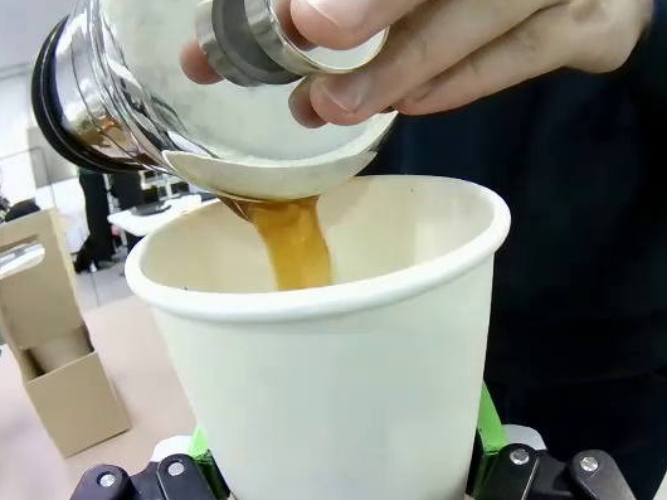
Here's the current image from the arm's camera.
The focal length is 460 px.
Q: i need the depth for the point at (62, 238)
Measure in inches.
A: 17.5 inches
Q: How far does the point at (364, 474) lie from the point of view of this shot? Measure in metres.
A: 0.079 metres
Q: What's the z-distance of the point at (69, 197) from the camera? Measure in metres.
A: 5.533 metres
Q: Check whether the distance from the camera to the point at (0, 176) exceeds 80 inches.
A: Yes
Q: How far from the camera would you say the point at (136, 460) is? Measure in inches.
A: 14.1 inches
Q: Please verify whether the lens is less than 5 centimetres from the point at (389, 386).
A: No
